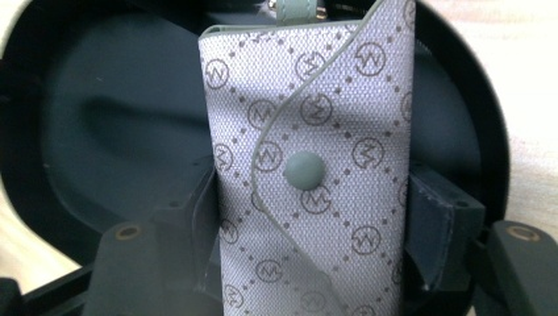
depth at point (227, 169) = 0.08 metres
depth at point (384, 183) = 0.08 metres
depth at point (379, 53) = 0.07 metres
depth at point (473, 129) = 0.10 metres
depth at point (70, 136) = 0.21 metres
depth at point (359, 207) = 0.08 metres
